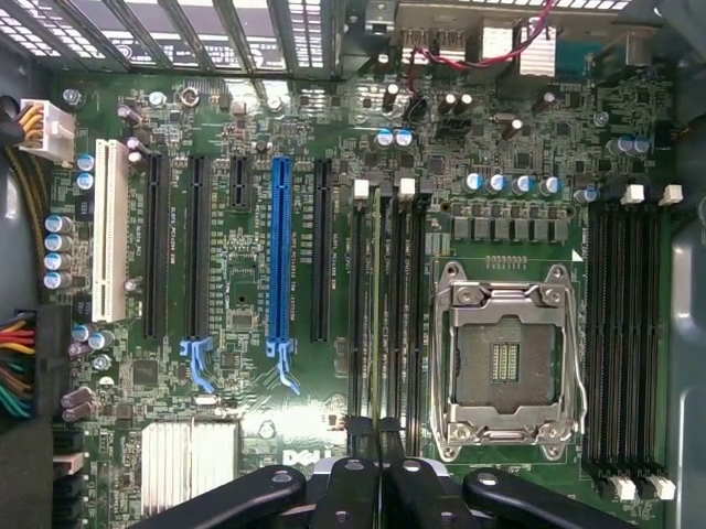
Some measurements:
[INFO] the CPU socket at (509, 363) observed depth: 22 centimetres
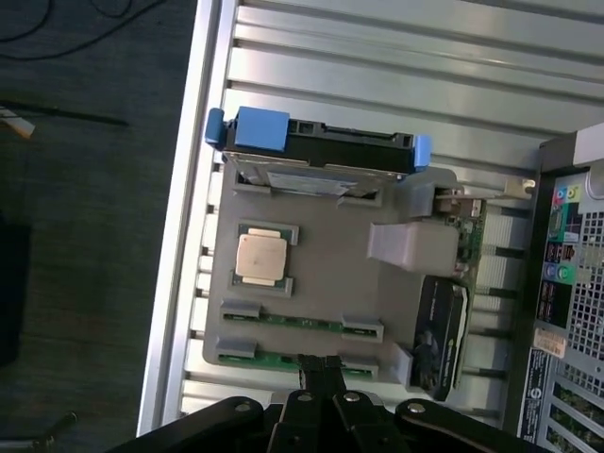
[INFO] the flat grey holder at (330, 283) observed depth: 35 centimetres
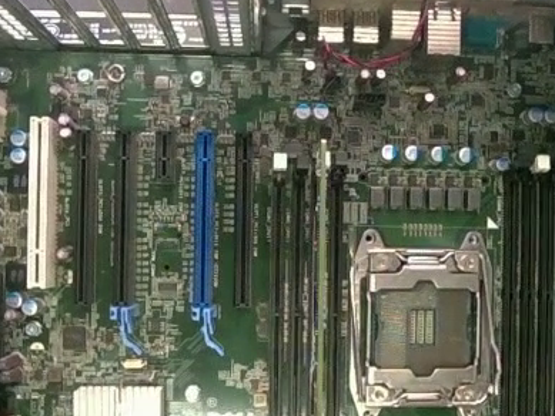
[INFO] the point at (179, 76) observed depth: 30 centimetres
